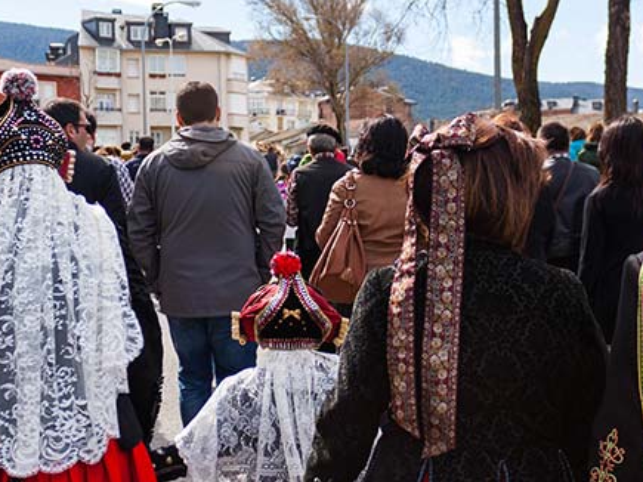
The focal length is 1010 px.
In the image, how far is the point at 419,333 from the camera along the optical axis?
2.52 m

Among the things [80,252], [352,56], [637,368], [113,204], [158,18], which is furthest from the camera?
[352,56]

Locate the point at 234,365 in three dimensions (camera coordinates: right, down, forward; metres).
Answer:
(-0.47, 0.68, 5.48)

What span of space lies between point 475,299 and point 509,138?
1.39ft

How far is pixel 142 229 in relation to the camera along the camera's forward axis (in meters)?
5.65

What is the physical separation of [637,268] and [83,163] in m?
3.38

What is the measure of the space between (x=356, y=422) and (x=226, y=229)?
2983 millimetres

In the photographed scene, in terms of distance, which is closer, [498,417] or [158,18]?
[498,417]

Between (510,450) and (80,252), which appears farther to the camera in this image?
(80,252)

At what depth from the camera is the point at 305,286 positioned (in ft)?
11.8

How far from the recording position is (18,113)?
121 inches

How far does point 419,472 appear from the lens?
2.55m

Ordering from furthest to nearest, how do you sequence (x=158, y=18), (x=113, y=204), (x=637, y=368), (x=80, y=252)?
(x=158, y=18) → (x=113, y=204) → (x=80, y=252) → (x=637, y=368)

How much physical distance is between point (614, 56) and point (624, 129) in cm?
929

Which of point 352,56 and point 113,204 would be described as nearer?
point 113,204

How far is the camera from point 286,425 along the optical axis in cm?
345

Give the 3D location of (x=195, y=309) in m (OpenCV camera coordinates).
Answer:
(-0.68, 0.37, 5.44)

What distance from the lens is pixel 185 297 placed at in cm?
545

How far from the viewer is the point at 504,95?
21537 mm

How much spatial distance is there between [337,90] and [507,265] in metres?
39.2

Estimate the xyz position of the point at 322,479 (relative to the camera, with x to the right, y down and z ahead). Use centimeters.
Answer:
(0, 64, 270)

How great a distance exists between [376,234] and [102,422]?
238cm

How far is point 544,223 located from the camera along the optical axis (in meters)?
6.57
